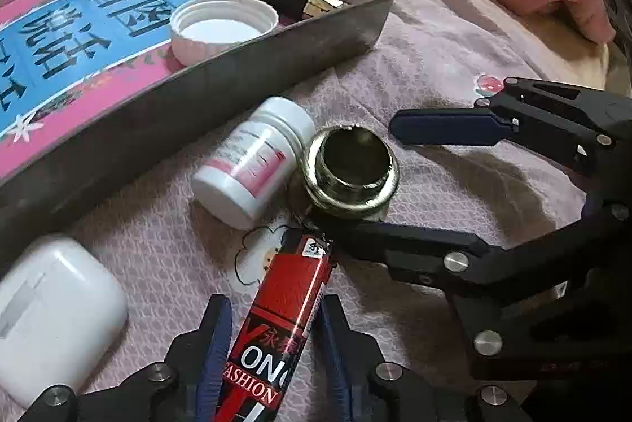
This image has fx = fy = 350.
(1) If y increases upward from the bottom of the image, is the y of the white pill bottle at [253, 162] minus the y of the red lighter negative or positive?
(1) positive (2) negative
Solution: (1) positive
(2) In standard image coordinates, where y grows downward, which of the red lighter or the white pill bottle at [253, 162] has the smaller y value?
(1) the white pill bottle (2) the red lighter
Solution: (1) the white pill bottle
(3) Stitching this image onto the left end of a panorama, would the pink book sit nearer the stitch line than the far edge?
(1) no (2) yes
Solution: (1) no
(4) To approach the red lighter from the side facing the pink book, do I come in from the right or left, in the camera view?
(1) right (2) left
Solution: (2) left
